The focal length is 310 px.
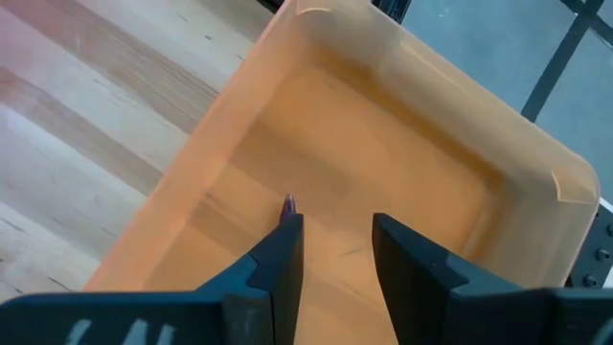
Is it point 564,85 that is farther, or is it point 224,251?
point 564,85

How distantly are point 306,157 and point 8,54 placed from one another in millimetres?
180

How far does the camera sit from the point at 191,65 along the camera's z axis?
0.193m

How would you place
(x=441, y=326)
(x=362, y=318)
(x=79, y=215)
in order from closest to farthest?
(x=441, y=326)
(x=79, y=215)
(x=362, y=318)

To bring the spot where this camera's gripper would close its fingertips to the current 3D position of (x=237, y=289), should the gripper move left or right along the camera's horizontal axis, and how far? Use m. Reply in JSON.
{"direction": "left", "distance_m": 0.025}

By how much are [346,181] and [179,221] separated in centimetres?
10.6

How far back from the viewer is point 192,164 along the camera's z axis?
0.616ft

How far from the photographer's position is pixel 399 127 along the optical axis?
0.702 feet

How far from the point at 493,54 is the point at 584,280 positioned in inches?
51.20

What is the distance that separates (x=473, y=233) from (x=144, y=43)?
0.820 feet

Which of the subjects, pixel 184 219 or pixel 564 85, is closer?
pixel 184 219

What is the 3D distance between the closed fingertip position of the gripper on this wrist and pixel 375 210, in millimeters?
103

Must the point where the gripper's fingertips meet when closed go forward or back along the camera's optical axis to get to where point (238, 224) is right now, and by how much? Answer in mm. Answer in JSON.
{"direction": "forward", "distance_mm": 81}

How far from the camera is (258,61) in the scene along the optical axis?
150 mm

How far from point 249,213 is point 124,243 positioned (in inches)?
2.87

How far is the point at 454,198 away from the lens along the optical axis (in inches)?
8.56

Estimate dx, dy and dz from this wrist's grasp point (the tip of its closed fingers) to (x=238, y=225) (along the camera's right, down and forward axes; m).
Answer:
(-0.056, 0.013, 0.081)

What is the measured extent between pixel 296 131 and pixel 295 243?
12.8 cm

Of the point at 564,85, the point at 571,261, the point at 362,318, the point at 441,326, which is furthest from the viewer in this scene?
the point at 564,85

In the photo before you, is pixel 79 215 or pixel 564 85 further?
pixel 564 85

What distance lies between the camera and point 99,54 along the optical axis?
0.183m

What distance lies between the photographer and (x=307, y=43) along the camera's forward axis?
0.625 ft

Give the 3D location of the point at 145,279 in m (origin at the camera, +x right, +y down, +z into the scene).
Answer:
(-0.097, 0.061, 0.179)

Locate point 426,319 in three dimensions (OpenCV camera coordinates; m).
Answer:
(0.025, 0.032, 0.068)

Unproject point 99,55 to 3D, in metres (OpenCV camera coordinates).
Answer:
(-0.127, -0.071, 0.183)

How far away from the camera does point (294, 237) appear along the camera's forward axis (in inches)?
3.33

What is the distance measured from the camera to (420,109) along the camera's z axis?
20.0cm
